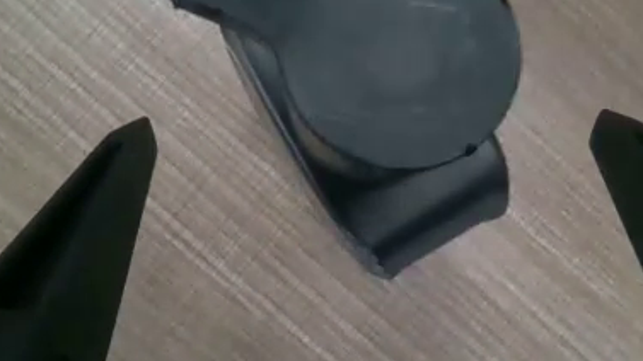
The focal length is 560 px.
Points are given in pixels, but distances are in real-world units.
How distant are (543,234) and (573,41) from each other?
7.6 centimetres

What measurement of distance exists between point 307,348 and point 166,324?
0.05 m

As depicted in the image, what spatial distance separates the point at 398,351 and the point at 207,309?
0.231 ft

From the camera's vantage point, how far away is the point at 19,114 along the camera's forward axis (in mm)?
201

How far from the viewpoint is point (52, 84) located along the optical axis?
20.3 centimetres

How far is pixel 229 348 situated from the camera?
0.20 m

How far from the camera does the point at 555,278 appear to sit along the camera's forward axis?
20.8 centimetres

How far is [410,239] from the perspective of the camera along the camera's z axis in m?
0.10

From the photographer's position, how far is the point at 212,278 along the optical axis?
0.20 metres

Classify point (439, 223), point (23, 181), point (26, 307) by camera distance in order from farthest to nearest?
point (23, 181), point (439, 223), point (26, 307)

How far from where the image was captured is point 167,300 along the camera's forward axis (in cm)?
20.0

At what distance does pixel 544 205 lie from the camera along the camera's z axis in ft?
0.69

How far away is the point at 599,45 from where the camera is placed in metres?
0.21

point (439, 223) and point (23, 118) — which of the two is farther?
point (23, 118)

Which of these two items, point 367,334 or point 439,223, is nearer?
point 439,223

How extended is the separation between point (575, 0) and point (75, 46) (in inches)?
7.53

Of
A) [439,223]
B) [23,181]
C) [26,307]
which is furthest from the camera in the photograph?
[23,181]

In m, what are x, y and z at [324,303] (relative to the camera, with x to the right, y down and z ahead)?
(0.001, 0.044, 0.203)

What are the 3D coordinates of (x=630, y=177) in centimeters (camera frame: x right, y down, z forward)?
(5.8, -0.1, 10.4)

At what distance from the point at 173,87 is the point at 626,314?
18.9cm

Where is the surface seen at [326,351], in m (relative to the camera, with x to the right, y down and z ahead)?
(0.002, 0.061, 0.202)

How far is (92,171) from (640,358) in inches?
8.08
